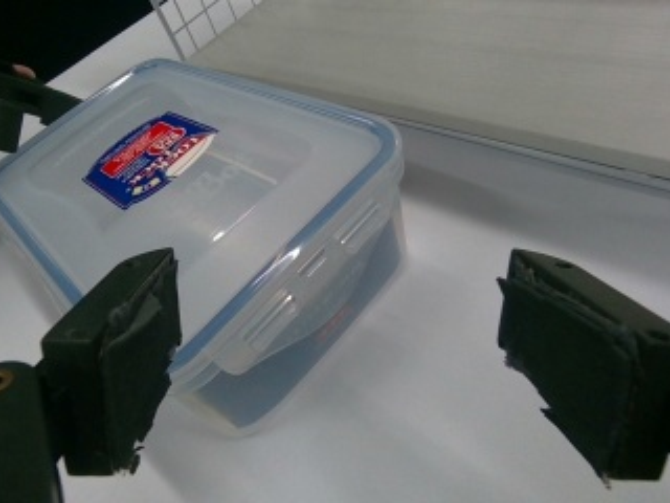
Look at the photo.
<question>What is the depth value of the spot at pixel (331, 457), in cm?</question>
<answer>17 centimeters.</answer>
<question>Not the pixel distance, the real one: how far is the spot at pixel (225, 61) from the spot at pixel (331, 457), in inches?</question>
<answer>12 inches.</answer>
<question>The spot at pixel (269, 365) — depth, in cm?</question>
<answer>20 centimeters.</answer>
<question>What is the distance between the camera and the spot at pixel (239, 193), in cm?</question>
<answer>18 centimeters.</answer>
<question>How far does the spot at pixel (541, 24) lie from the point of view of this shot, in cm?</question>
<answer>28 centimeters.</answer>
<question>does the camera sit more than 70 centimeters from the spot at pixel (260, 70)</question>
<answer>No.</answer>
